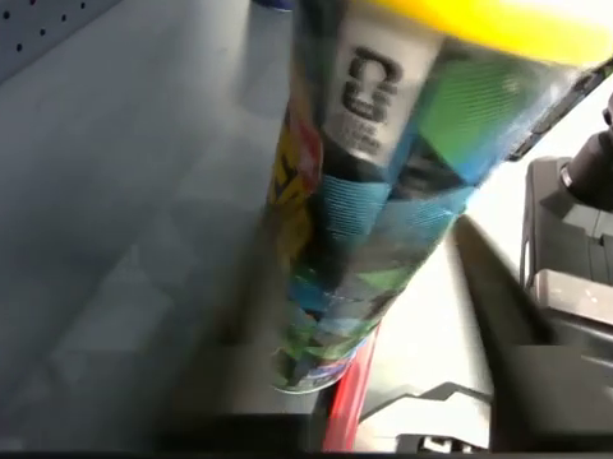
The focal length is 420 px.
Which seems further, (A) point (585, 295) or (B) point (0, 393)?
(A) point (585, 295)

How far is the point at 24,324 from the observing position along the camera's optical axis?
0.223 meters

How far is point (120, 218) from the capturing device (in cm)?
26.8

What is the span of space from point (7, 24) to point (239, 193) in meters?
0.210

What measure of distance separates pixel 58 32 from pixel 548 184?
0.545 meters

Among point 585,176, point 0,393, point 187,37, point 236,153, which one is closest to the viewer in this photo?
point 0,393

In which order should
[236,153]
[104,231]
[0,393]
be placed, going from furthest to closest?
[236,153] > [104,231] > [0,393]

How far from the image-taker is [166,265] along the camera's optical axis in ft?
0.829

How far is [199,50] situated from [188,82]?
48mm

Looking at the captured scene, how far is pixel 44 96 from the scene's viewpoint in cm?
32.2

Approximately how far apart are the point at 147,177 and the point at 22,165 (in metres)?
0.076

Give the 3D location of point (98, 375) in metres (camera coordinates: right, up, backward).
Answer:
(-0.103, -0.073, -0.213)

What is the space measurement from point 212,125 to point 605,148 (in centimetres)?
42.5

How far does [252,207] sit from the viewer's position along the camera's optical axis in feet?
0.936

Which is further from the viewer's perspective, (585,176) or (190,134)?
(585,176)

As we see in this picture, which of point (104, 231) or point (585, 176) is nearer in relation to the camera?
point (104, 231)

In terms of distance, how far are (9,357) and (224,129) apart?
0.199m

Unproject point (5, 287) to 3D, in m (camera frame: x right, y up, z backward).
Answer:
(-0.160, -0.031, -0.233)

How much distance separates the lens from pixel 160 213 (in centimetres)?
27.4

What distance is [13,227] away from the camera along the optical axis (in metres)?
0.254

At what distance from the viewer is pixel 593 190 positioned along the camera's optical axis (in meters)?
0.471

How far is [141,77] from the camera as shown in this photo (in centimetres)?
35.1

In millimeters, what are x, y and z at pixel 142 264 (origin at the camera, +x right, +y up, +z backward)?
(-96, -21, -251)
